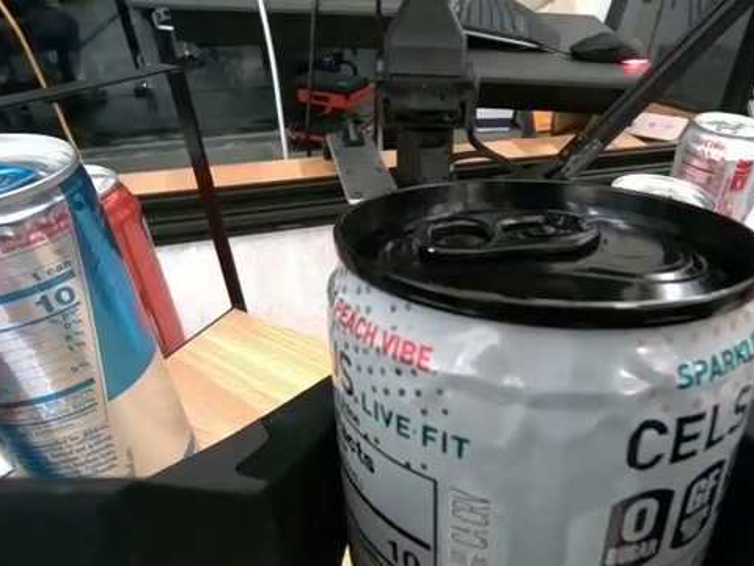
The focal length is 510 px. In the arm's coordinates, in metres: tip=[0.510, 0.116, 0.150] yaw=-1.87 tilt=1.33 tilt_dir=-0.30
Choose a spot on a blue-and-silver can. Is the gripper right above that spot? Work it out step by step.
Blue-and-silver can: at (32, 299)
Where the gripper would land: (499, 377)
Gap right in the picture ≈ -0.119 m
Gap up in the picture ≈ 0.025 m
Picture right, in the arm's axes = (cos(yaw), sin(yaw)) = (cos(-1.87), sin(-1.87)) = (-0.295, -0.956)
Picture up, in the arm's axes = (-sin(yaw), cos(yaw)) = (0.956, -0.295)
Move = gap right × picture right + gap up × picture up = -0.119 × (-0.295, -0.956) + 0.025 × (0.956, -0.295) = (0.059, 0.106) m
Goal = tip + move = (0.510, 0.116) + (0.059, 0.106) = (0.569, 0.222) m
Length of the move = √(0.059² + 0.106²) = 0.121 m
Lined up (within 0.02 m)? 0.121 ≥ 0.02, so no
